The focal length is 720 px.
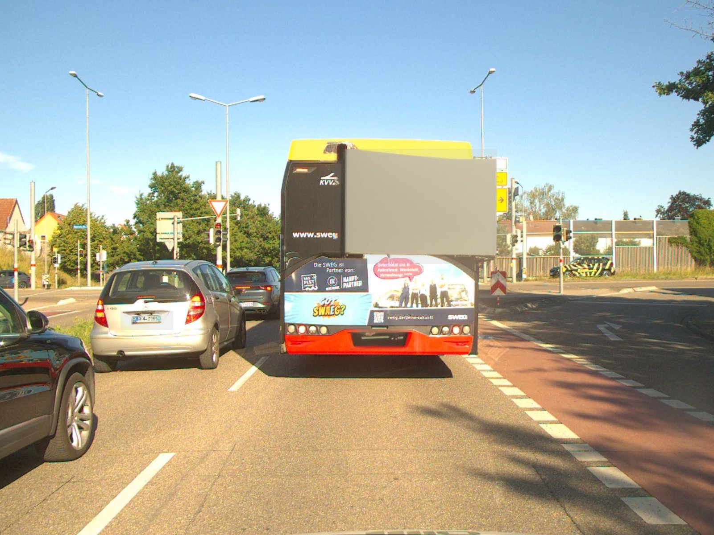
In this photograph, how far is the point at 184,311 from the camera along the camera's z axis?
10.9m

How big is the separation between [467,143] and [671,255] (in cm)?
6238

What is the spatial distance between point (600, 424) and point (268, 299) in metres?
13.5

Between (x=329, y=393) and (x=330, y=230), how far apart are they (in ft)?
6.24

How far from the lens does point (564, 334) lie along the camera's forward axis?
1590 centimetres

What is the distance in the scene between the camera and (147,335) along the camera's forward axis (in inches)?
408

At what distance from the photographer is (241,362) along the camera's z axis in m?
11.4

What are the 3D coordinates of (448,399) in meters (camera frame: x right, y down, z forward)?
(1.04, 1.44, 8.19)

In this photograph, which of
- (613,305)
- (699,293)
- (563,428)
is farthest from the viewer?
(699,293)

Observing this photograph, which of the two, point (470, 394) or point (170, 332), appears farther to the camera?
point (170, 332)

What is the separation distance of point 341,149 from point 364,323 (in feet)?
7.04

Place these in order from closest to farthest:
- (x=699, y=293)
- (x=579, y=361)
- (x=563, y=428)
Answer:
(x=563, y=428) → (x=579, y=361) → (x=699, y=293)

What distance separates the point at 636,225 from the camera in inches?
2559

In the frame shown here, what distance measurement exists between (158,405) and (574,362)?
653 cm

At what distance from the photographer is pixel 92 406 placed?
19.9 ft

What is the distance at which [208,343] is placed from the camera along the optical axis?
10445mm

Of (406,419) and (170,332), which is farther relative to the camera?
(170,332)

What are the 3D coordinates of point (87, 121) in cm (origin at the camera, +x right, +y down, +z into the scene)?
(-1656, -854, 4494)

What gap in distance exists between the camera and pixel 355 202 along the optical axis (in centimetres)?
905

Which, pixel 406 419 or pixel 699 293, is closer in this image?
pixel 406 419

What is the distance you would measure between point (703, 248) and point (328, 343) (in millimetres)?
64093

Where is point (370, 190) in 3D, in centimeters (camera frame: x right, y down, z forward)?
(16, -92, 898)

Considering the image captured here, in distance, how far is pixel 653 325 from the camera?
18225mm
